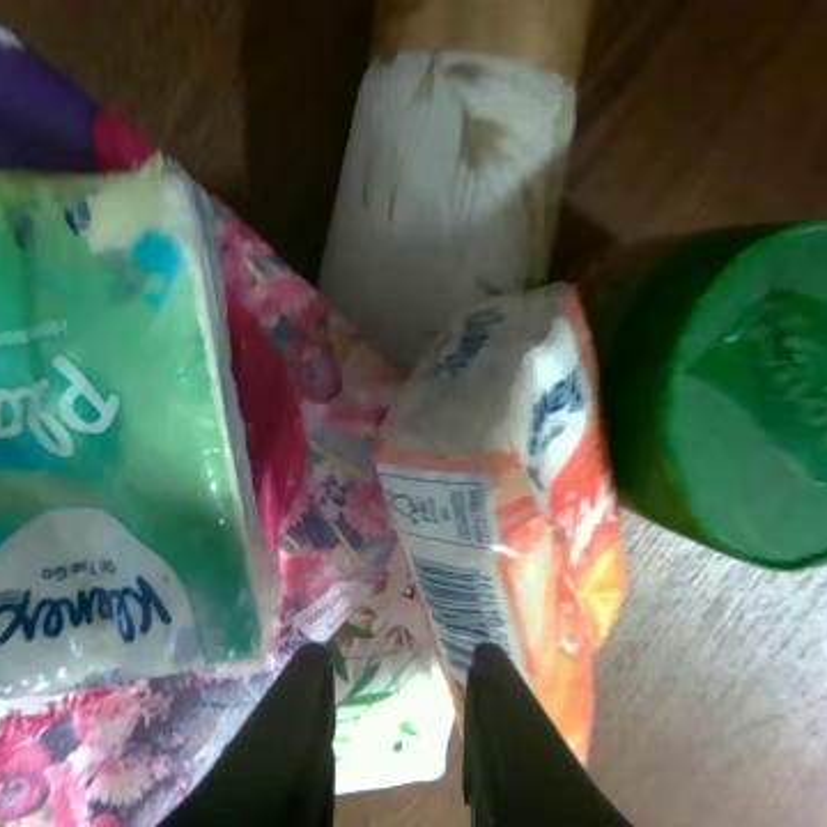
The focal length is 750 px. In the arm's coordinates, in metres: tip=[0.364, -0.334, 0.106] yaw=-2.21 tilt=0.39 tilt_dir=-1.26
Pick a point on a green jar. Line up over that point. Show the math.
Green jar: pixel (782, 341)
Spot straight below the gripper: (333, 566)
Error right in the picture ≈ 0.078 m
Error up in the picture ≈ 0.043 m
Picture right, in the arm's axes = (cos(yaw), sin(yaw)) = (cos(-2.21), sin(-2.21)) = (-0.597, -0.803)
Picture up, in the arm's axes = (-sin(yaw), cos(yaw)) = (0.803, -0.597)
Move = error right × picture right + error up × picture up = 0.078 × (-0.597, -0.803) + 0.043 × (0.803, -0.597) = (-0.012, -0.088) m
Target = tip + move = (0.364, -0.334) + (-0.012, -0.088) = (0.352, -0.422) m
Distance to move = √((-0.012)² + (-0.088)²) = 0.089 m
Lined up already (within 0.02 m)? 0.089 ≥ 0.02, so no
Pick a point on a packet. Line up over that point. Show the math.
Packet: pixel (26, 290)
Spot straight below the gripper: (333, 566)
Error right in the picture ≈ -0.046 m
Error up in the picture ≈ 0.050 m
Picture right, in the arm's axes = (cos(yaw), sin(yaw)) = (cos(-2.21), sin(-2.21)) = (-0.597, -0.803)
Picture up, in the arm's axes = (-sin(yaw), cos(yaw)) = (0.803, -0.597)
Move = error right × picture right + error up × picture up = -0.046 × (-0.597, -0.803) + 0.050 × (0.803, -0.597) = (0.068, 0.007) m
Target = tip + move = (0.364, -0.334) + (0.068, 0.007) = (0.432, -0.327) m
Distance to move = √(0.068² + 0.007²) = 0.068 m
Lined up already (within 0.02 m)? 0.068 ≥ 0.02, so no
